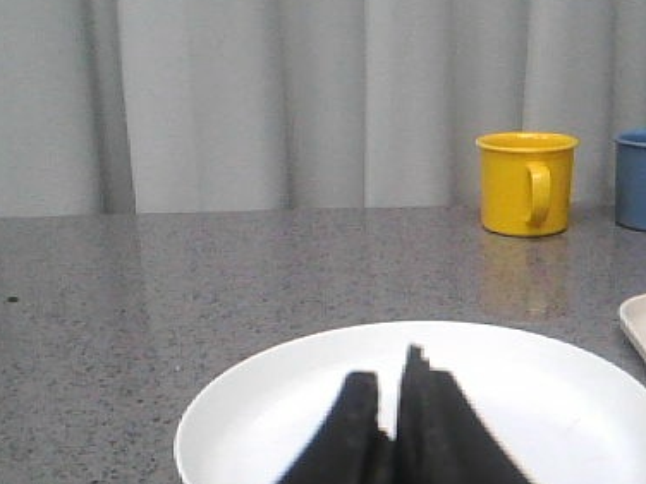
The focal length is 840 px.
### How far away does the spot at <222, 67> sit from the point where this was shot?
0.707 meters

### Is the spot at <57, 359> nearer than 1 meter to the camera or not?
Yes

### How far off is the spot at <71, 440> from whoever took this picture?
0.366 meters

### Can you tell me whether the spot at <597, 304> or the spot at <4, 102> is closer to the camera?
The spot at <597, 304>

### What is the distance between the spot at <71, 440> and the spot at <597, 304>, measured point to point?
0.291 meters

